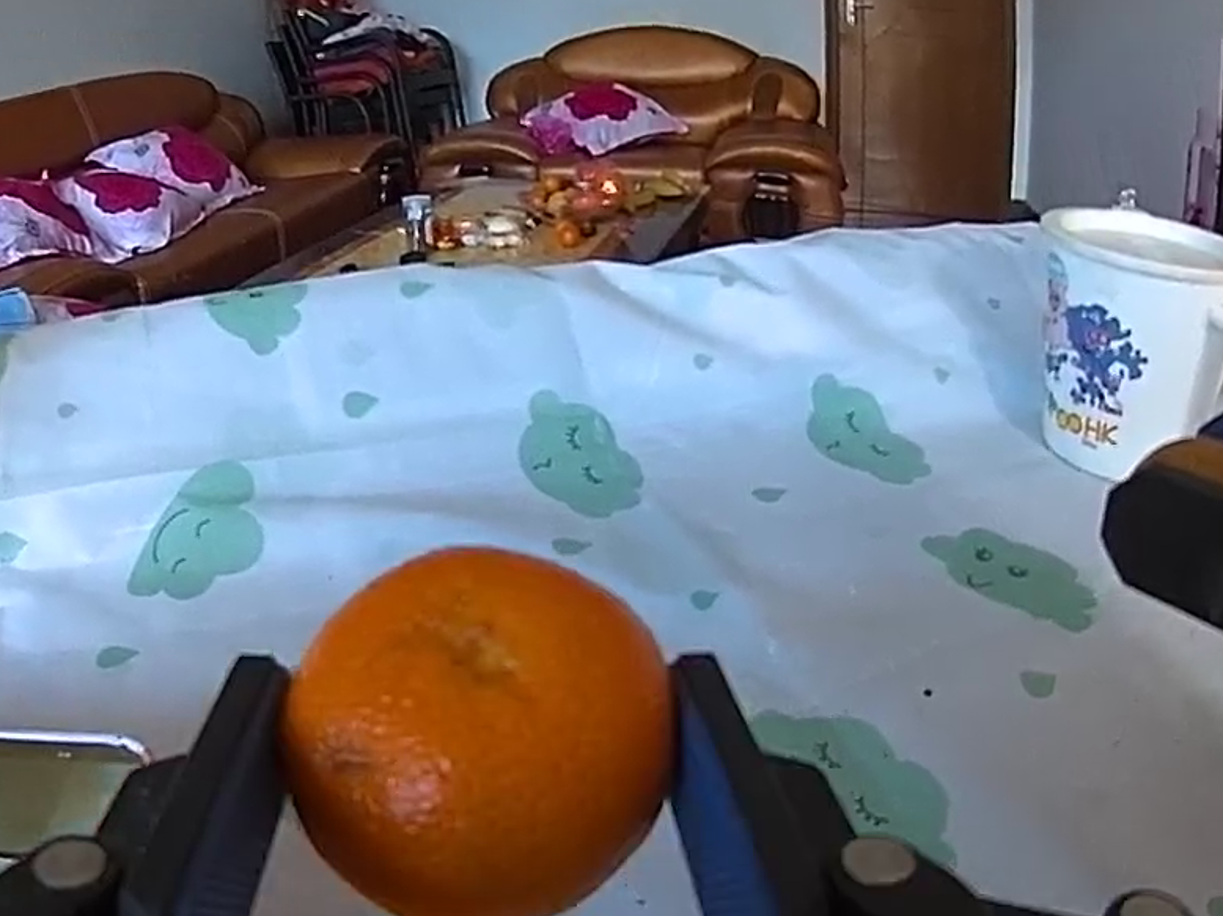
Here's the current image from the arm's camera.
A gripper starting at the camera moves straight at a fixed speed. Which of the white cartoon mug or the orange at (480, 725) takes more time to reach?
the white cartoon mug
If the true camera distance of the orange at (480, 725) were mistakenly recorded as the distance of the white cartoon mug, would the recorded value for the white cartoon mug be too high or too low?
too low
If the wrist camera were rolled a half turn about its viewing axis before the shot, which side of the white cartoon mug would the orange at (480, 725) appear on, right or left?
right
If the white cartoon mug were slid straight up to the top edge of the photo, would it still be in the left half?
no
